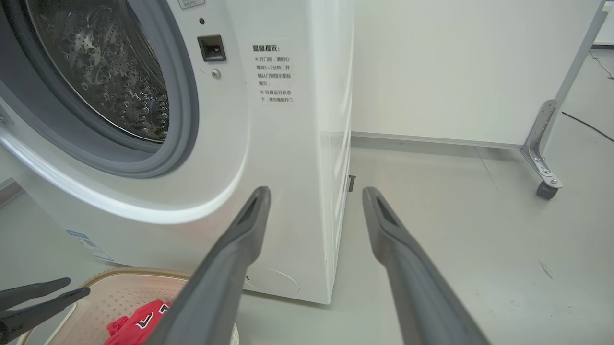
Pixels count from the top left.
Camera distance of the metal caster leg at pixel 538,159? No need to be exact. Spell it out.

Six hundred ninety millimetres.

Which has the larger depth value, the spot at 202,322 or the steel drum at pixel 111,72?

The steel drum at pixel 111,72.

What depth does the camera see the spot at 82,264 at? No need to be exact. Spell it out.

Five hundred eighty-eight millimetres.

how far away is the spot at 487,201 from the camera in this shot
No need to be exact. Spell it out.

Six hundred sixty-six millimetres.

So how much further back is the spot at 483,216 than the spot at 296,170, then? No need to be exact. Spell it out.

Three hundred seventy-three millimetres.

Give me the range from the camera to the spot at 146,249. No need to be exact. Spell it out.

Four hundred fifty-one millimetres.

